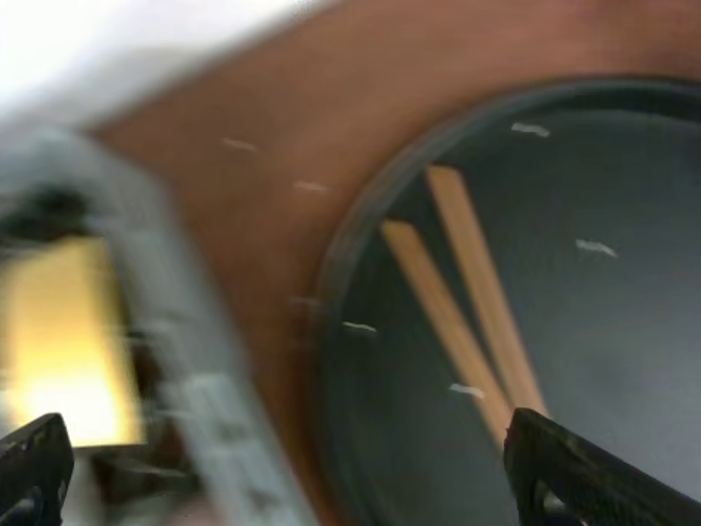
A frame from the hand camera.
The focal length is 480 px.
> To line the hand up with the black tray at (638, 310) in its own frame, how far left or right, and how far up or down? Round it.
8 in to the right, 3 in down
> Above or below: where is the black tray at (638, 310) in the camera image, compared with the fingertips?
above
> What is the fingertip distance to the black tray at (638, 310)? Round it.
approximately 11 in
